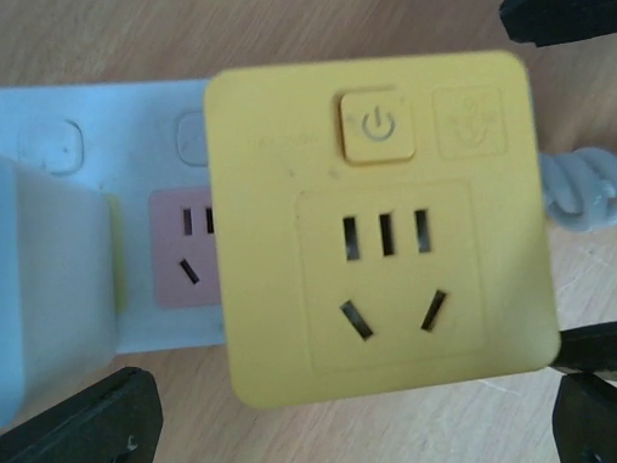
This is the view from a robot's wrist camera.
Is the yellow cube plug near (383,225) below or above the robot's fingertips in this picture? above
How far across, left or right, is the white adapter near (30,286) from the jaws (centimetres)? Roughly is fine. left by 6 cm
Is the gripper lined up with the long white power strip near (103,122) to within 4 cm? nope
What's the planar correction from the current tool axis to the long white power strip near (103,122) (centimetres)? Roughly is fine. left by 7 cm, up by 4 cm
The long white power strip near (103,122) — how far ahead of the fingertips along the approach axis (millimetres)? 61 mm
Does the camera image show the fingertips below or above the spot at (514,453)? above
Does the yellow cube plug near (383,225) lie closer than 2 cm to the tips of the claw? nope
